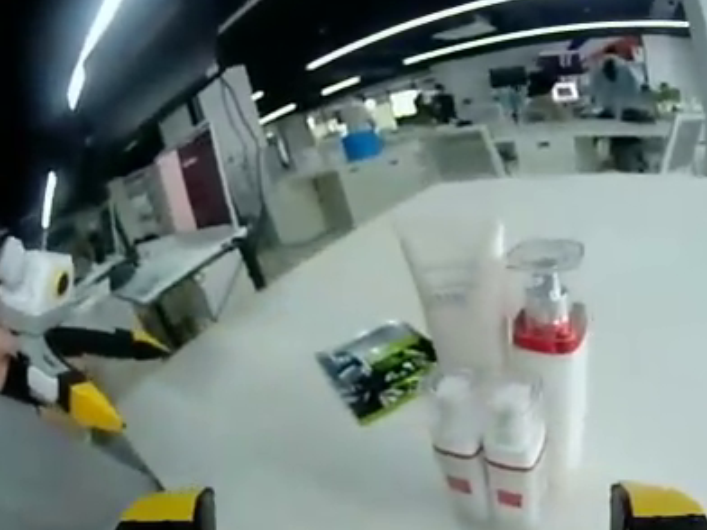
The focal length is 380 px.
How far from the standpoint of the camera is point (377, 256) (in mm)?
763

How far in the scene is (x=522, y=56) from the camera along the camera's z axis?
12.024ft

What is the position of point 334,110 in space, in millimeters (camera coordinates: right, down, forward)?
(-298, -2019, 4722)

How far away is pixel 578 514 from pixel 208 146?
0.82 metres

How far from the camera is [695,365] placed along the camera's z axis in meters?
0.24

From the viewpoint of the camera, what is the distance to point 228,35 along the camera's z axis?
3.69 metres

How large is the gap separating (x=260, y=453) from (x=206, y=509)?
28.2cm

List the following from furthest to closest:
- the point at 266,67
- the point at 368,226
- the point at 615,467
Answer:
the point at 266,67 → the point at 368,226 → the point at 615,467

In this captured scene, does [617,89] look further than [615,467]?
Yes

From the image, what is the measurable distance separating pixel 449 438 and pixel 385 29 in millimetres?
4914

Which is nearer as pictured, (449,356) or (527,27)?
(449,356)

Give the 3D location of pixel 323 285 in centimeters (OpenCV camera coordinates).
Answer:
(-5.5, 3.7, 70.5)

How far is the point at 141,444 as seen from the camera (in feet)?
1.35

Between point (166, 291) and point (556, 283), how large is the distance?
649 millimetres

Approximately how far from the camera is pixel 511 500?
0.16m

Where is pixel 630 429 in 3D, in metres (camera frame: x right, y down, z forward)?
(0.209, 0.121, 0.214)

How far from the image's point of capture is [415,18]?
390.8cm

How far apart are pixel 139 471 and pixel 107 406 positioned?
7.38 inches

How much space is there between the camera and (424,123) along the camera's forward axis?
179.32 inches

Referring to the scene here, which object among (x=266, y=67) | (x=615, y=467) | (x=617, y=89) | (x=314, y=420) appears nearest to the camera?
(x=615, y=467)

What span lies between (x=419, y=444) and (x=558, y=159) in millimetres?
2339

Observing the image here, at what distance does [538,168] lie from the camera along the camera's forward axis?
2.21m
